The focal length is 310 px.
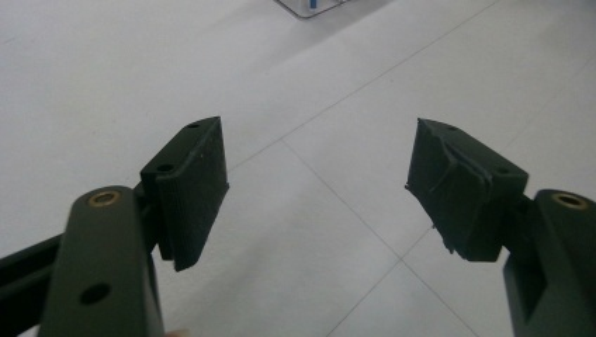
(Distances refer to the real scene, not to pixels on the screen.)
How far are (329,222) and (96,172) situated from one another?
0.13 metres

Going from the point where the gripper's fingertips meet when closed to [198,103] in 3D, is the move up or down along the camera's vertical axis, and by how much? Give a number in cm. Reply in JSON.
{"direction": "up", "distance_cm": 3.7}

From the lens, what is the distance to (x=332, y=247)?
0.490 ft

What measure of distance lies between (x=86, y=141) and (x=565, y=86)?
0.33m

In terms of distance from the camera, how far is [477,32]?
255 millimetres

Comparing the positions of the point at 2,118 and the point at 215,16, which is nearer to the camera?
the point at 2,118

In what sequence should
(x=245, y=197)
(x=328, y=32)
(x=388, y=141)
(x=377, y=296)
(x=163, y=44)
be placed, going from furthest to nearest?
(x=328, y=32)
(x=163, y=44)
(x=388, y=141)
(x=245, y=197)
(x=377, y=296)

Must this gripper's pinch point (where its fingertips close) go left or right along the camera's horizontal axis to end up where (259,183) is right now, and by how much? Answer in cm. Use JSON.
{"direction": "left", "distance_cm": 2.6}

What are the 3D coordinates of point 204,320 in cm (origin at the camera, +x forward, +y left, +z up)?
(12.8, 4.0, -6.4)

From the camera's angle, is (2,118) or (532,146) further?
(532,146)

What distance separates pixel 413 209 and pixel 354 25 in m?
0.16

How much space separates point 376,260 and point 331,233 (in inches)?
0.98

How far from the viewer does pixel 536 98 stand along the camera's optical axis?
21.7cm

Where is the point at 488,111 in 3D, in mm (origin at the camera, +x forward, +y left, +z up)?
(207, -130, 39)

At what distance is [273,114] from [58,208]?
123 millimetres

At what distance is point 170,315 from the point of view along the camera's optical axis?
12.8 centimetres

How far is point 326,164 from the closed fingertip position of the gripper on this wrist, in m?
0.07

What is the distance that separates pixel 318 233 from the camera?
0.501ft

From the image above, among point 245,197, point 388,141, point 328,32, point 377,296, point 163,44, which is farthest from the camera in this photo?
point 328,32

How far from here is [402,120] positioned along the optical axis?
19.7 cm

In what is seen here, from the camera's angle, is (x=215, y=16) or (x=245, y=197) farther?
(x=215, y=16)

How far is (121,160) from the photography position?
165 millimetres

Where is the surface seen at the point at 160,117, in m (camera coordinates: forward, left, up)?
(0.183, 0.083, 0.031)

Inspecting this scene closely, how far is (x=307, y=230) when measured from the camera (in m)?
0.15

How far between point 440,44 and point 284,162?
170 mm

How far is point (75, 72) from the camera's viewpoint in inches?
7.76

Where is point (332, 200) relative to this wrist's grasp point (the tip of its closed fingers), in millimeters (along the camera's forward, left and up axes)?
(55, -14, -21)
